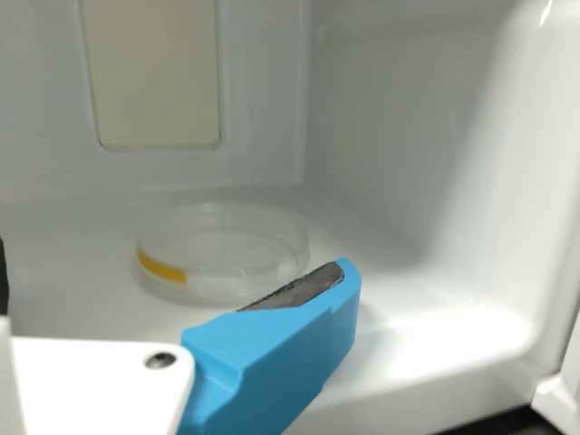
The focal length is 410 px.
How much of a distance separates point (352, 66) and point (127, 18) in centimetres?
17.5

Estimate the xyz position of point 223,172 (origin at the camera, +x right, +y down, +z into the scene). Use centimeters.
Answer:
(-6.0, -4.0, 37.1)

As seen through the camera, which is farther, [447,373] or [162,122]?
[162,122]

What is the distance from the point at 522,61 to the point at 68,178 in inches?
12.87

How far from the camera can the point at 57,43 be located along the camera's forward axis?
0.306 meters

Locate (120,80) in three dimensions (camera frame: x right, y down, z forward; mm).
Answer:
(-134, -108, 325)

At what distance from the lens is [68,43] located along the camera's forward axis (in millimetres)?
308

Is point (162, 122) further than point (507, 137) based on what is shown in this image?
Yes

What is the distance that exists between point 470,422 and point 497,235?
0.082 metres

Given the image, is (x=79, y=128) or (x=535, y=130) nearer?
(x=535, y=130)

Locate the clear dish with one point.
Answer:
(209,259)

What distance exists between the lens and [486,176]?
7.43 inches

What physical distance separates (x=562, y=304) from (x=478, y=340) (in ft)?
0.117

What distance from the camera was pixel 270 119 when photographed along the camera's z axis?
0.364m

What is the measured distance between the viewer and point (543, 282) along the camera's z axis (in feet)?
0.543

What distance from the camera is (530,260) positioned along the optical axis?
0.556 ft

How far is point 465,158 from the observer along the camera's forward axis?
0.656ft

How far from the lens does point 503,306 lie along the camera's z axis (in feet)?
0.604
